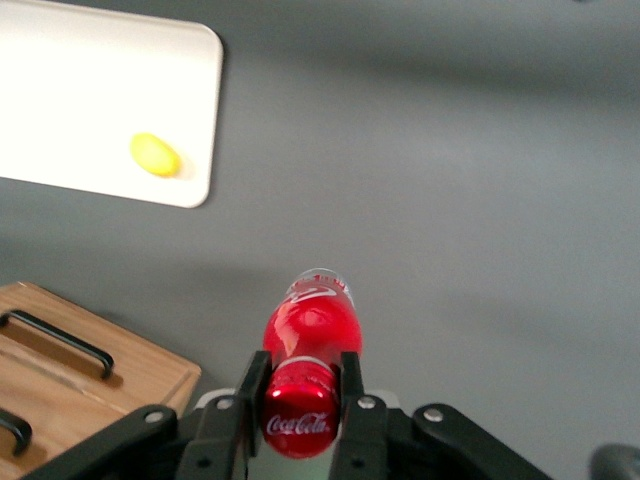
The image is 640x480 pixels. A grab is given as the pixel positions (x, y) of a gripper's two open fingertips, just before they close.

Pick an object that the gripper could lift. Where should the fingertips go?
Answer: [[139, 171], [176, 138]]

